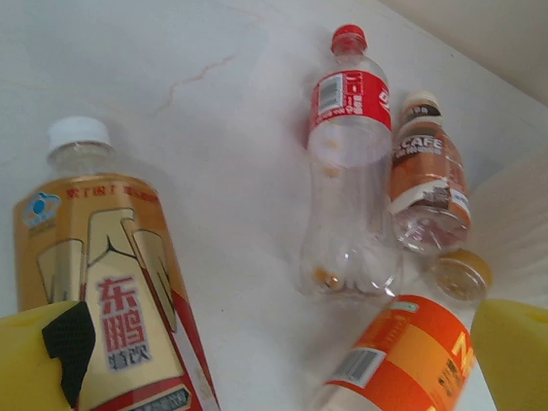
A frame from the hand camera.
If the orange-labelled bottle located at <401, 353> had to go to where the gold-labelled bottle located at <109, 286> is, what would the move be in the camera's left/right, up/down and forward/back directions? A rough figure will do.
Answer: Left by 13 cm, up by 5 cm and back by 5 cm
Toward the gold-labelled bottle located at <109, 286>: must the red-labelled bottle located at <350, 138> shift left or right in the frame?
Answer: Left
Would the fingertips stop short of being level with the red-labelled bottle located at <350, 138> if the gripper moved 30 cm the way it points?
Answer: Nope
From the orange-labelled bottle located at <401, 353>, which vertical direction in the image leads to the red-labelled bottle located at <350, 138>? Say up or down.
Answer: Up
